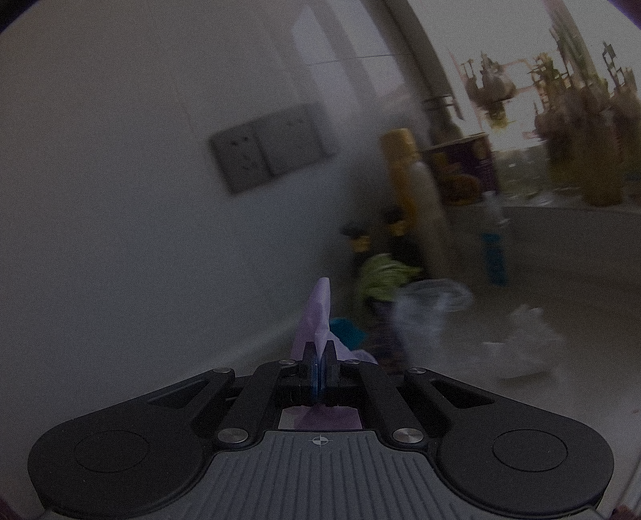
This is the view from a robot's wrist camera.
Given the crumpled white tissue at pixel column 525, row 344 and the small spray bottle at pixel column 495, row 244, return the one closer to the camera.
crumpled white tissue

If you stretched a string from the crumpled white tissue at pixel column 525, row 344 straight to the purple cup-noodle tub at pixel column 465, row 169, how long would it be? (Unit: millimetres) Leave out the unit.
284

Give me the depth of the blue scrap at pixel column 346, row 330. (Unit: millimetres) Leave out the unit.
349

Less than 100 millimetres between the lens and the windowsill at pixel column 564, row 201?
no

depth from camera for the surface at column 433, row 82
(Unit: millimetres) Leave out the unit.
457

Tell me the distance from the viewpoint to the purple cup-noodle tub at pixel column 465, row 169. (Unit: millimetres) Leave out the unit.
396

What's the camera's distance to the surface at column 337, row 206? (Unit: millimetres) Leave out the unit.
437

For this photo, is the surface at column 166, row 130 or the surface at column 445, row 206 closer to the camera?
surface at column 166, row 130

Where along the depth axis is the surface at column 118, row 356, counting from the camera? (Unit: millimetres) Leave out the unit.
338

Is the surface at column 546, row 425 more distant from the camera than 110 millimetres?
no

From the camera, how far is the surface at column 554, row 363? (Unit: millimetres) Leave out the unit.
213

